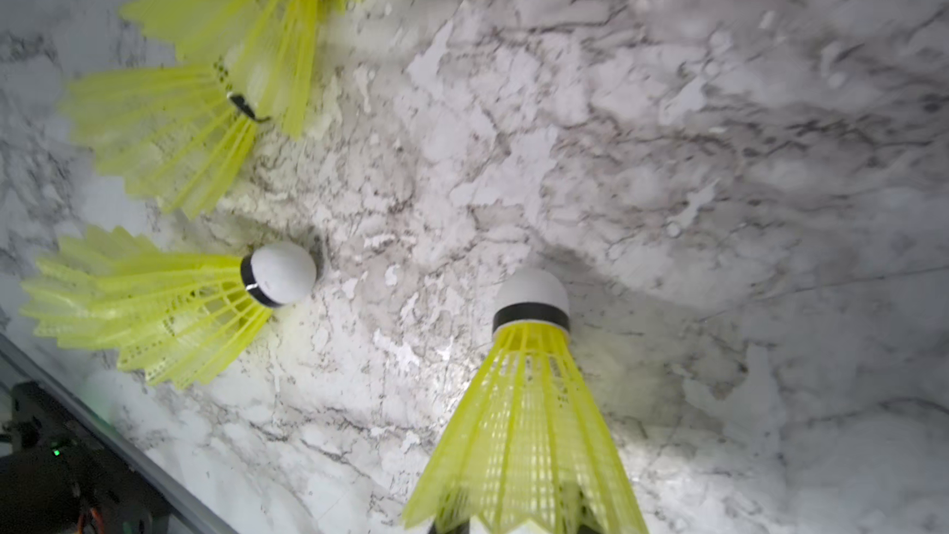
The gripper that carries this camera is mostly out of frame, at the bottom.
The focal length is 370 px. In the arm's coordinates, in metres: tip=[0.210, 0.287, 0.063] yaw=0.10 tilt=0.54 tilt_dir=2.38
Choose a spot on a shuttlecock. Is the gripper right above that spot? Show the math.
Shuttlecock: at (180, 310)
Spot straight below the gripper: (561, 433)
Gap right in the picture ~ -0.168 m
Gap up in the picture ~ 0.041 m
Picture right, in the arm's axes = (cos(yaw), sin(yaw)) = (cos(0.10), sin(0.10)) = (0.995, 0.100)
Picture up, in the arm's axes = (-sin(yaw), cos(yaw)) = (-0.100, 0.995)
Move = gap right * picture right + gap up * picture up = -0.168 * (0.995, 0.100) + 0.041 * (-0.100, 0.995) = (-0.171, 0.024) m
Target = tip + move = (0.210, 0.287) + (-0.171, 0.024) = (0.039, 0.311) m
Distance to move = sqrt((-0.171)**2 + 0.024**2) = 0.173 m
Lined up (within 0.02 m)? 0.173 >= 0.02, so no
